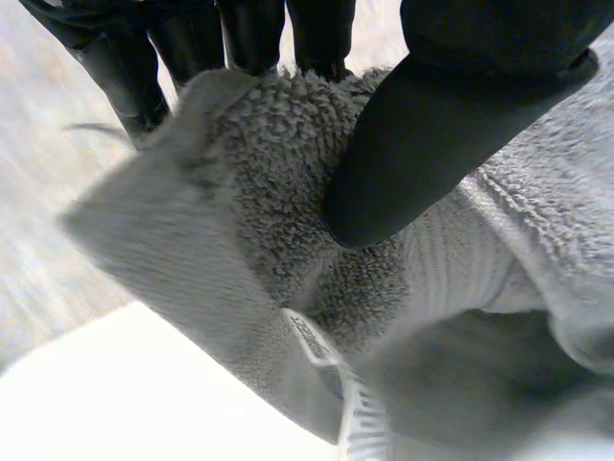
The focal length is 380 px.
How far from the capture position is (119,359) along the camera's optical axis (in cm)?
54.1

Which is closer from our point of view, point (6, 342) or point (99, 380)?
point (99, 380)

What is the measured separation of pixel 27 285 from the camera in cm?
62.1

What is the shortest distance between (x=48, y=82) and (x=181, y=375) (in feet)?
1.579

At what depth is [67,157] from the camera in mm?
600

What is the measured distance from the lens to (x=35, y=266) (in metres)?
0.619

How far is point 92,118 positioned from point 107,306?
0.328m

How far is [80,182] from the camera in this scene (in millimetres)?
615

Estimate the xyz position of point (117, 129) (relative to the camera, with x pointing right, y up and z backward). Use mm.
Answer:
(-314, 173, -617)

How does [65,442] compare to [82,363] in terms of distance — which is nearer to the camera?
[65,442]

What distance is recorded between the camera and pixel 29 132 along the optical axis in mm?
572

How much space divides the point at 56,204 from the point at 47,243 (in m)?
0.068

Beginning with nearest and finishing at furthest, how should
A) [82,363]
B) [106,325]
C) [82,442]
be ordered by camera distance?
[82,442]
[82,363]
[106,325]

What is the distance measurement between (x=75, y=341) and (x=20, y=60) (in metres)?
0.447

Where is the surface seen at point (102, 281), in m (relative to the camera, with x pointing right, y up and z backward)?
(-0.366, -0.086, -0.666)

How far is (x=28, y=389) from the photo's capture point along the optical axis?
54.9 cm

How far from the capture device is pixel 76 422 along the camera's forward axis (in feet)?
1.465
